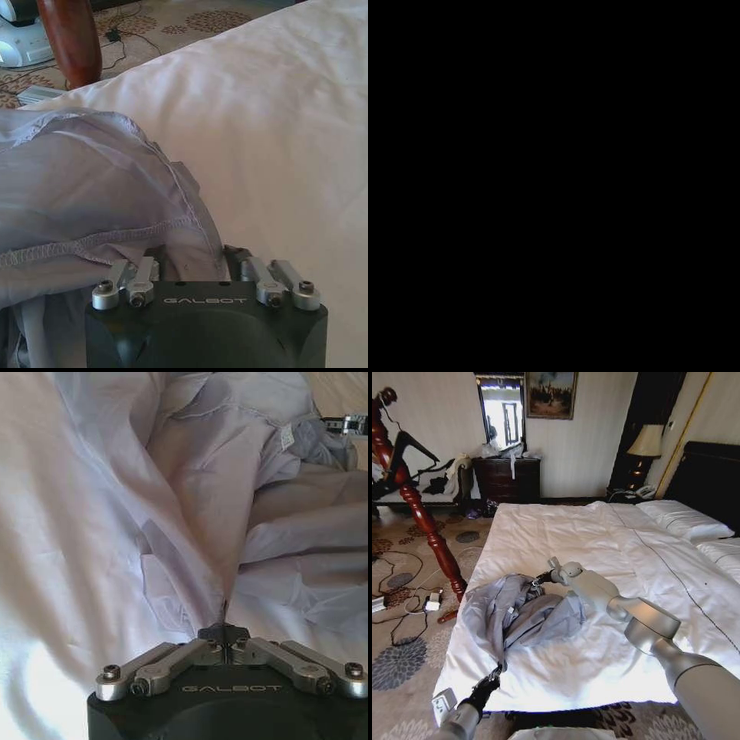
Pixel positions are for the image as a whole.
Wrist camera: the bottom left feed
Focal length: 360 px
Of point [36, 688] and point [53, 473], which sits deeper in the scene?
point [53, 473]
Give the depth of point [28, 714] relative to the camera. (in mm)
196mm
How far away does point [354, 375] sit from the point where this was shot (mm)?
1104mm
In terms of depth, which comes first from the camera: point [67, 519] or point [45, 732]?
point [45, 732]
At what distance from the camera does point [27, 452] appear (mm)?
263mm
